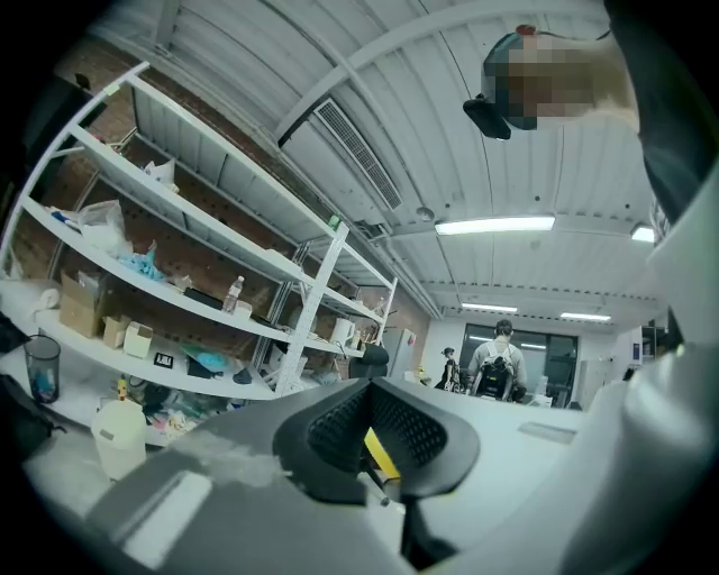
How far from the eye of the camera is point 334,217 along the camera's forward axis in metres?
1.312

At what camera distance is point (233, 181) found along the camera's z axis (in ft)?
3.008

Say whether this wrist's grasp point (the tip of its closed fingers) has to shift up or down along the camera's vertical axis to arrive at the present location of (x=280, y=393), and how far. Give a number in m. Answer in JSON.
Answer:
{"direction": "down", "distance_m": 0.633}

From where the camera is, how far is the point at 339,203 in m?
1.847

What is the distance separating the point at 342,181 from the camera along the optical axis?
5.007 feet

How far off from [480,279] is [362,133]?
298.9cm

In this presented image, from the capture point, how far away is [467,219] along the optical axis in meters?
1.401

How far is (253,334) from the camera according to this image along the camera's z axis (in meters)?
1.374

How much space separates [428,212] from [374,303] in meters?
1.642

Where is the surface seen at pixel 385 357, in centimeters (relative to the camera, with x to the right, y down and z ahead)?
(20.1, 60.0, 145.7)

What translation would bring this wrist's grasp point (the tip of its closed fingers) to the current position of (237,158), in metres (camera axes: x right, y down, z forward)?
(-0.706, -0.788, 0.559)

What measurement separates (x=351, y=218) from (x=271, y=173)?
1045mm

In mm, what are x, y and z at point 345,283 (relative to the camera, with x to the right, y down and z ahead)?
(-233, -95, 2179)

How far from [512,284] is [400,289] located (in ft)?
7.223

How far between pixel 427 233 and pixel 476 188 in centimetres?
77.5

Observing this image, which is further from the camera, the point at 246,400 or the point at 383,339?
the point at 383,339

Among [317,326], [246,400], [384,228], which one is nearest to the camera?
[246,400]

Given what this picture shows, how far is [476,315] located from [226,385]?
5456 millimetres

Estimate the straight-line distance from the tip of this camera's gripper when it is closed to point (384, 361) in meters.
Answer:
1.463

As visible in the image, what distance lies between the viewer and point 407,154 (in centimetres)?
121.5

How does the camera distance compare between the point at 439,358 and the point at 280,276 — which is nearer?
the point at 280,276

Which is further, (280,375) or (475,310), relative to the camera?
(475,310)

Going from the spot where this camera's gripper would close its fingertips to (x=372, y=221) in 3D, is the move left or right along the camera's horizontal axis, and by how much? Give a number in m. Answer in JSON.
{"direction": "right", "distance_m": 0.101}

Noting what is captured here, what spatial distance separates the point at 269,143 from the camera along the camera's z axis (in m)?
1.160

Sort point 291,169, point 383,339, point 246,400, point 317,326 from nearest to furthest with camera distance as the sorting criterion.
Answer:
point 246,400, point 291,169, point 317,326, point 383,339

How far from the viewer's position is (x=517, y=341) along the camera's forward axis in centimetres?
358.4

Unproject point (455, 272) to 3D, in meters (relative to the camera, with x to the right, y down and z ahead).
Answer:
(1.721, -0.349, 2.940)
